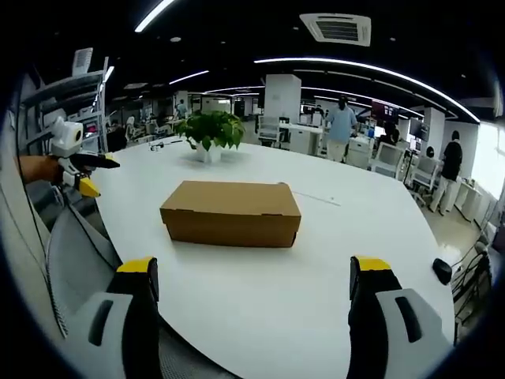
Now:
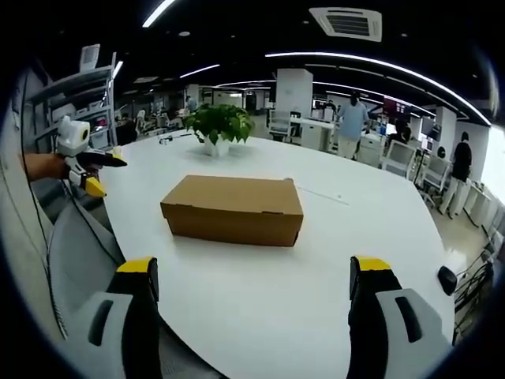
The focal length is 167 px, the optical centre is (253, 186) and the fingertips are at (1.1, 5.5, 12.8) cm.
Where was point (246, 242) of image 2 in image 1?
[245, 244]
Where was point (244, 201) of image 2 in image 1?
[243, 205]
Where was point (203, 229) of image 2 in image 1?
[203, 233]
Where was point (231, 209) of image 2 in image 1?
[231, 213]
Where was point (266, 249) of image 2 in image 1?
[265, 251]
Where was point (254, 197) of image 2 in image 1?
[252, 201]
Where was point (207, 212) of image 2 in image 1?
[206, 216]
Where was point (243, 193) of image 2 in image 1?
[241, 197]
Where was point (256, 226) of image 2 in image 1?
[255, 228]
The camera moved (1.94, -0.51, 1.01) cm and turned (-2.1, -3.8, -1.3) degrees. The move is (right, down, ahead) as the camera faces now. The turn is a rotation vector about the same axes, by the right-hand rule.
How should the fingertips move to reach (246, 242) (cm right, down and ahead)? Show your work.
In image 1: (245, 244)
Lens distortion: too large to triangulate
Depth ≈ 35.0 cm
Right of the camera ≈ -1.5 cm
Down from the camera ≈ 12.1 cm
From the fingertips = (right, down, depth) − fingertips = (-1.5, 12.1, 35.0) − (1.1, 5.5, 12.8) = (-2.6, 6.6, 22.2) cm
If I closed now, would that point be between the fingertips? no
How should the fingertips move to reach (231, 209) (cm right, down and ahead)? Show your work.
In image 1: (231, 213)
Lens distortion: small
Without the rotation = (231, 213) rotated by (2.1, 3.8, 1.3) degrees = (242, 206)
Shift in x = 242 − 231 = 11 px
Pixels from centre = 242 − 253 = -11 px
Depth = (focal length × move right − pixels from centre × move ahead) ÷ shift = (167 × 1.94 − (-11) × 1.01) ÷ 11 = (323.98 − (-11.11)) ÷ 11 = 335.09 ÷ 11 = 30.5 cm
Right of the camera = (x − centre x) × depth ÷ focal length = (231 − 253) × 30.5 ÷ 167 = -4.0 cm
Down from the camera = (y − centre y) × depth ÷ focal length = (209 − 186) × 30.5 ÷ 167 = 4.2 cm
From the fingertips = (right, down, depth) − fingertips = (-4.0, 4.2, 30.5) − (1.1, 5.5, 12.8) = (-5.1, -1.3, 17.7) cm
If I closed now, would that point be between the fingertips? no
